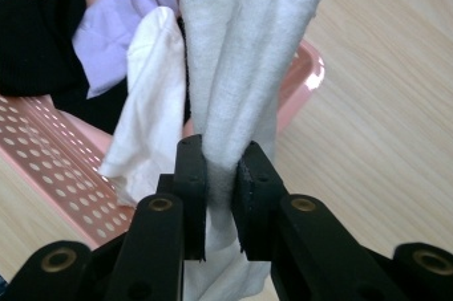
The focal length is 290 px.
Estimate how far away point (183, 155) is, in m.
0.092
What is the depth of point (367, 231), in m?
0.274
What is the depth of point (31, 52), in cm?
27.2
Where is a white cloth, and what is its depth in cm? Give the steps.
Pixel: (138, 158)
Edges: (127, 205), (174, 14)
Span in pixels = √((174 − 127)² + (205 − 14)²) = 197 px
Physical span ≈ 17.9 cm
Distance from the camera = focal length × physical span / span in pixels = 290 × 17.9 / 197 = 26.4 cm
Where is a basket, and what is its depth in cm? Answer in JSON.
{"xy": [47, 143], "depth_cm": 27.2}
